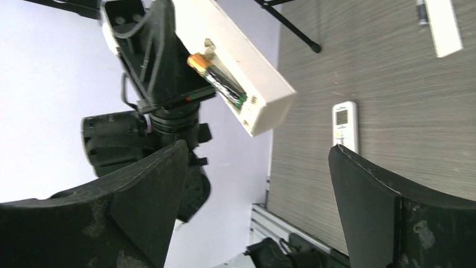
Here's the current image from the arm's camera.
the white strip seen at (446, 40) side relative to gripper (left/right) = right
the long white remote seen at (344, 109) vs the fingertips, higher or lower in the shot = higher
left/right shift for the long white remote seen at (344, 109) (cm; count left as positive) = -14.8
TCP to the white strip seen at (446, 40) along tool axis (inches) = 8.8
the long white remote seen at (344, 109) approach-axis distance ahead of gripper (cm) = 23.8
